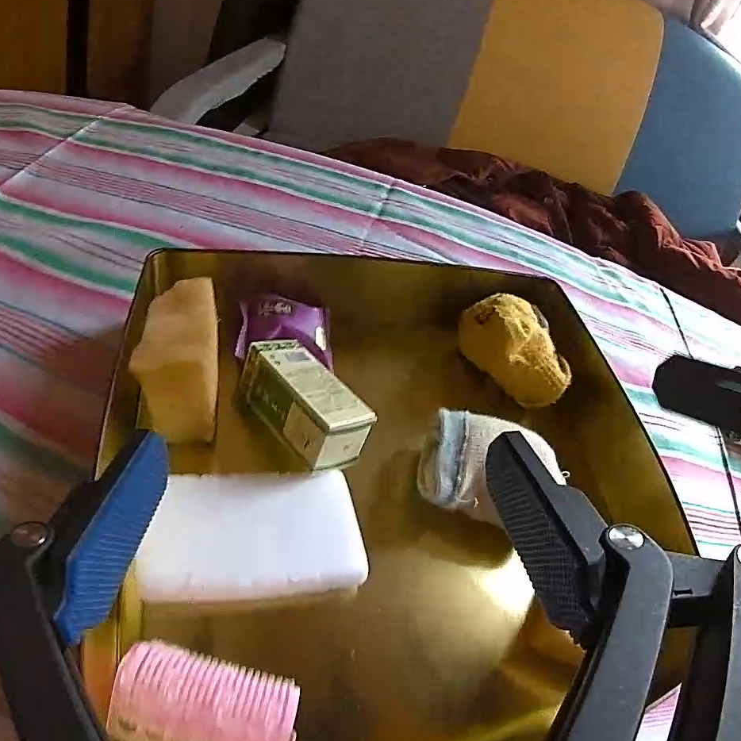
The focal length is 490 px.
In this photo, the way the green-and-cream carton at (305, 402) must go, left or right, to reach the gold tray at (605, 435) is right.
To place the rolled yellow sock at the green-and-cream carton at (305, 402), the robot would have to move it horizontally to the left in the image.
